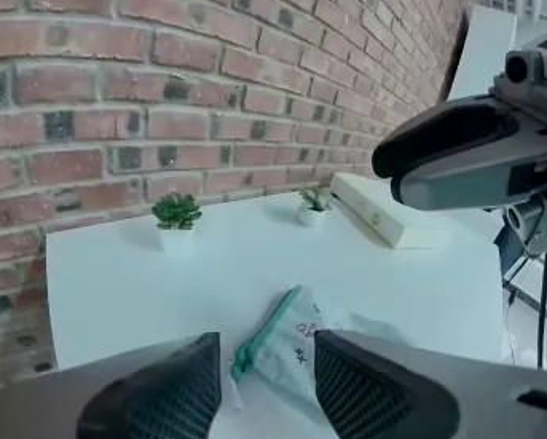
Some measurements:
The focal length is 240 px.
pixel of the pouch:
(283, 332)
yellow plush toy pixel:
Not in this picture.
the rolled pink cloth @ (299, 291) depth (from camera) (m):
No rolled pink cloth visible.
